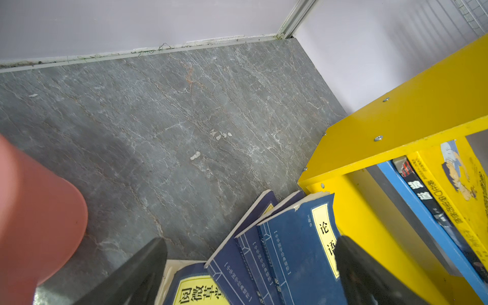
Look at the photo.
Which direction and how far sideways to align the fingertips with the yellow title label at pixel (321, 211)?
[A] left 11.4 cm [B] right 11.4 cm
[B] right 11.4 cm

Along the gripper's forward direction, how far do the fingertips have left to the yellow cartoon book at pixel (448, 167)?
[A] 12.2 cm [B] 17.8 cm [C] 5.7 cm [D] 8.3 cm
[A] 12.2 cm

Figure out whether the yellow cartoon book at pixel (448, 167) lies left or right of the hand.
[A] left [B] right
[B] right

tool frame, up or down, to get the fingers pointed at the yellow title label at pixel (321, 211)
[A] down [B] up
[A] down

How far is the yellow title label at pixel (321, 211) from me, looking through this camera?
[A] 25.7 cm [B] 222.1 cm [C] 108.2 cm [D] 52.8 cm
[A] 25.7 cm

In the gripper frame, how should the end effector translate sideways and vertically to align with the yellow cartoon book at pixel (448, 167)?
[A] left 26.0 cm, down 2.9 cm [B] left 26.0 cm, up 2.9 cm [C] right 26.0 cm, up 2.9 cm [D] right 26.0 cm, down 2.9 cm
[D] right 26.0 cm, down 2.9 cm

